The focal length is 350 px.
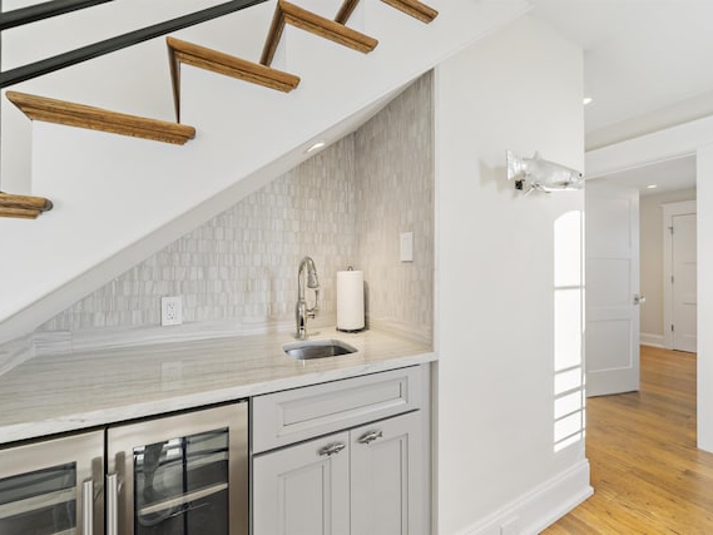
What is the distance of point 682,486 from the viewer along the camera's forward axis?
6.84 ft

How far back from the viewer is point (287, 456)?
111 centimetres

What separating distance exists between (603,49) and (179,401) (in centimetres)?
275

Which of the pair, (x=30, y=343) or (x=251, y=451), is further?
(x=30, y=343)

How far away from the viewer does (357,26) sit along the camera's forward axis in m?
1.16

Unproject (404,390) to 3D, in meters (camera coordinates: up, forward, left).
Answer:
(-0.48, 1.38, -0.18)

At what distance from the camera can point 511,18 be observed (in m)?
1.51

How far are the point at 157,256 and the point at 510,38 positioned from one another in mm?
1948

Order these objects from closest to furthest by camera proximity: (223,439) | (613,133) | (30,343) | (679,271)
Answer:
1. (223,439)
2. (30,343)
3. (613,133)
4. (679,271)

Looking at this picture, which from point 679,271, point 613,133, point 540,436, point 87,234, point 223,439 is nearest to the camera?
point 87,234

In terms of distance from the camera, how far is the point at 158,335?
1.54 m

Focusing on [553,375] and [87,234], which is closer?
[87,234]

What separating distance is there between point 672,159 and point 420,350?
2.73 m

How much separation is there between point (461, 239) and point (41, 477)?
153 centimetres

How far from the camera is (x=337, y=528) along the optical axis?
3.95 ft

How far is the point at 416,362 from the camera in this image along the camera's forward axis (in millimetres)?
1400

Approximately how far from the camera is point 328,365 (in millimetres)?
1235

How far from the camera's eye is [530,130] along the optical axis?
1807 millimetres

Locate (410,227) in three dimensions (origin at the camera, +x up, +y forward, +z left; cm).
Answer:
(18, 163, -24)

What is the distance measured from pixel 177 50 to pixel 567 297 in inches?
80.7

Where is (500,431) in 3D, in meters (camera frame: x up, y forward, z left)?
(-0.76, 1.67, -0.67)

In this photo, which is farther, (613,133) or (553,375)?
(613,133)

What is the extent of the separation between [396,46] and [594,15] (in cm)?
129
